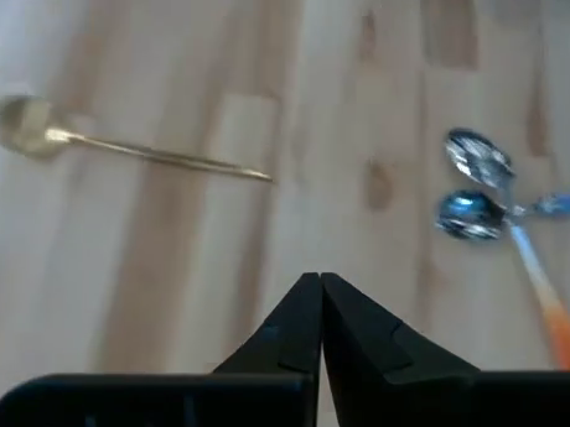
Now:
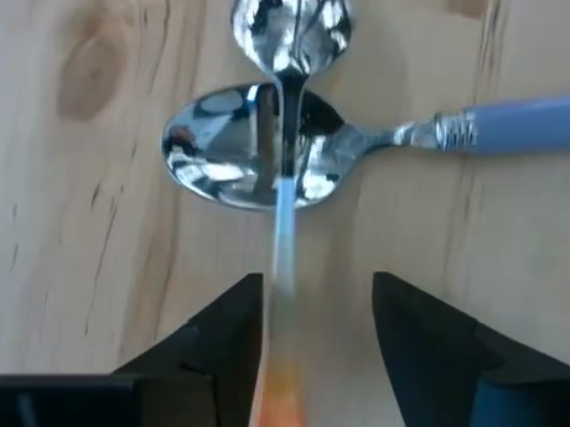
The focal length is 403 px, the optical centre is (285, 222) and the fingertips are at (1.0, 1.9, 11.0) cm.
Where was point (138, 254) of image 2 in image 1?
[416, 270]
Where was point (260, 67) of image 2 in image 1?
[477, 181]
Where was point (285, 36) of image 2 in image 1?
[480, 168]
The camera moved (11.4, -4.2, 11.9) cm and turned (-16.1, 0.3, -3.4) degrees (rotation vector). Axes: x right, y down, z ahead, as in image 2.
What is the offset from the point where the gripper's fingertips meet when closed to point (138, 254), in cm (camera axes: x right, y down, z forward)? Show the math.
Match in image 1: (416, 270)
Lens distortion: small
Corrected for the turn = (416, 270) rotated by (16.1, -0.3, 3.4) degrees = (414, 164)
Shift in x = 414 - 138 = 276 px
Pixels from centre = 414 - 285 = 129 px
Depth = (focal length * move right - pixels from centre * move ahead) / shift = (403 * 11.4 - 129 * 11.9) / 276 = (4594.2 - 1535.1) / 276 = 3059.1 / 276 = 11.1 cm
Right of the camera = (x - centre x) * depth / focal length = (138 - 285) * 11.1 / 403 = -4.0 cm
Down from the camera = (y - centre y) * depth / focal length = (254 - 222) * 11.1 / 403 = 0.9 cm
Offset = (right, down, depth) - fingertips = (-4.0, 0.9, 11.1) - (1.0, 1.9, 11.0) = (-5.0, -1.0, 0.1) cm
Between the fingers? no
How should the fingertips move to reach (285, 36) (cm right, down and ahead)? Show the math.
Match in image 1: (480, 168)
Lens distortion: small
Corrected for the turn = (480, 168) rotated by (16.1, -0.3, 3.4) degrees = (499, 58)
Shift in x = 499 - 285 = 214 px
Pixels from centre = 499 - 285 = 214 px
Depth = (focal length * move right - pixels from centre * move ahead) / shift = (403 * 11.4 - 214 * 11.9) / 214 = (4594.2 - 2546.6) / 214 = 2047.6 / 214 = 9.6 cm
Right of the camera = (x - centre x) * depth / focal length = (285 - 285) * 9.6 / 403 = 0.0 cm
Down from the camera = (y - centre y) * depth / focal length = (36 - 222) * 9.6 / 403 = -4.4 cm
Offset = (right, down, depth) - fingertips = (0.0, -4.4, 9.6) - (1.0, 1.9, 11.0) = (-1.0, -6.3, -1.4) cm
Between the fingers? no
